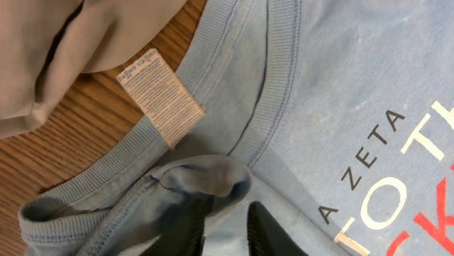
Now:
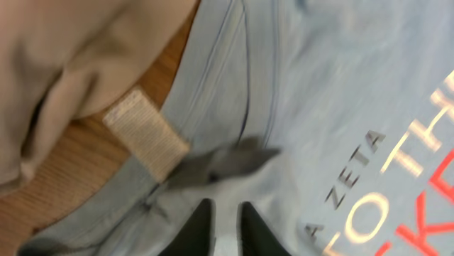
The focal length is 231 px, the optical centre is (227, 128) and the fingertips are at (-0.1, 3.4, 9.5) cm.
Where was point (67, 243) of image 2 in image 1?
[73, 204]
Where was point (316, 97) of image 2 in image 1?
[335, 67]
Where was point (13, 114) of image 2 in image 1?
[32, 35]
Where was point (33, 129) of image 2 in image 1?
[49, 65]
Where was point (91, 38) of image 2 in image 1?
out of view
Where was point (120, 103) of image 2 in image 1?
[136, 61]
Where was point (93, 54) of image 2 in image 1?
out of view
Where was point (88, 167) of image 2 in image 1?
[99, 127]
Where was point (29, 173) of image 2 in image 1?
[40, 116]
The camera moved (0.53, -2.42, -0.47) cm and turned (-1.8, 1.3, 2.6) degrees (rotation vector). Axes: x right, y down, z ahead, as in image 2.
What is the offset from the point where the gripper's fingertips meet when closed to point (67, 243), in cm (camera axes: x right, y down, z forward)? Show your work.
In image 1: (73, 204)
Lens distortion: small
With the camera's turn undone = (73, 204) rotated by (1.8, -1.3, -2.6) degrees = (70, 204)
Shift in y = 204 - 243 = -39 px
Pixels from centre = 204 - 128 = 76 px
Depth = (focal length * move down - pixels from centre * move ahead) / shift = (231 * (-2.42) - 76 * (-0.47)) / (-39) = (-559.02 - (-35.72)) / (-39) = -523.3 / (-39) = 13.4 cm
Right of the camera = (x - centre x) * depth / focal length = (67 - 227) * 13.4 / 231 = -9.3 cm
Down from the camera = (y - centre y) * depth / focal length = (243 - 128) * 13.4 / 231 = 6.7 cm
From the fingertips = (right, down, depth) - fingertips = (-9.3, 6.7, 13.4) - (-0.1, 3.4, 9.5) = (-9.2, 3.3, 3.9) cm
Would closing now pinch that exact spot? no
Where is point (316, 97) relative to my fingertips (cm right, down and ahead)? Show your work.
In image 1: (335, 67)
Lens distortion: small
With the camera's turn undone = (335, 67) rotated by (1.8, -1.3, -2.6) degrees = (327, 55)
Shift in y = 55 - 97 = -42 px
Pixels from centre = 55 - 128 = -73 px
Depth = (focal length * move down - pixels from centre * move ahead) / shift = (231 * (-2.42) - (-73) * (-0.47)) / (-42) = (-559.02 - 34.31) / (-42) = -593.33 / (-42) = 14.1 cm
Right of the camera = (x - centre x) * depth / focal length = (316 - 227) * 14.1 / 231 = 5.4 cm
Down from the camera = (y - centre y) * depth / focal length = (97 - 128) * 14.1 / 231 = -1.9 cm
From the fingertips = (right, down, depth) - fingertips = (5.4, -1.9, 14.1) - (-0.1, 3.4, 9.5) = (5.5, -5.3, 4.6) cm
Would closing now pinch that exact spot? no
